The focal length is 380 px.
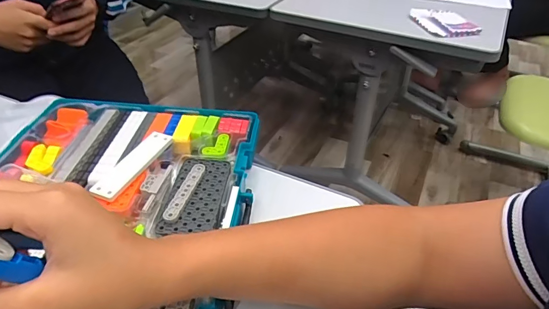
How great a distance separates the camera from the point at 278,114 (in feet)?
5.40

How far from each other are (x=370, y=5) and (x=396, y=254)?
0.87 metres

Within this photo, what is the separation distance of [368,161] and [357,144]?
29.4cm

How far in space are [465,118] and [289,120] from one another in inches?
27.50

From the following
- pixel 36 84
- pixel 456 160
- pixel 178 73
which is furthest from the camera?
pixel 178 73

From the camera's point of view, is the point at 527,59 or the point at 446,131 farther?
the point at 527,59

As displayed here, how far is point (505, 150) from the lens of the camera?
1319mm

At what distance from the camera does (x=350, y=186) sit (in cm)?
109.8

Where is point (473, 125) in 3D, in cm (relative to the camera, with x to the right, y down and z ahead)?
(75.8, -11.2, 146.0)

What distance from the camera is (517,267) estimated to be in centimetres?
26.2

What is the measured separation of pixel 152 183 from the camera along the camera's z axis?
0.37 metres

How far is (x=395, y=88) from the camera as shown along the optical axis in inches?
52.97

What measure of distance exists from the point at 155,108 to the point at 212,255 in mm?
273

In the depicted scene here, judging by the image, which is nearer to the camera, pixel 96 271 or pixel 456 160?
pixel 96 271

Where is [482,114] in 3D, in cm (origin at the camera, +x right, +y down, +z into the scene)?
(82.5, -15.9, 152.0)

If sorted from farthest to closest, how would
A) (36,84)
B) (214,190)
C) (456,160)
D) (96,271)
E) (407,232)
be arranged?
(456,160) > (36,84) > (214,190) > (407,232) > (96,271)

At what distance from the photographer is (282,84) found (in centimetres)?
159.3

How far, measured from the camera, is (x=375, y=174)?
1.33 metres

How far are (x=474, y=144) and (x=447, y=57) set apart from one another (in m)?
0.72

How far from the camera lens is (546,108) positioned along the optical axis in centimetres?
98.5

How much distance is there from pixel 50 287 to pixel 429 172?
127.9 centimetres

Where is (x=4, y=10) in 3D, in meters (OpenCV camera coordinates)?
(-0.500, -0.266, 0.708)

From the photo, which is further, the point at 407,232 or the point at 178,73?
the point at 178,73
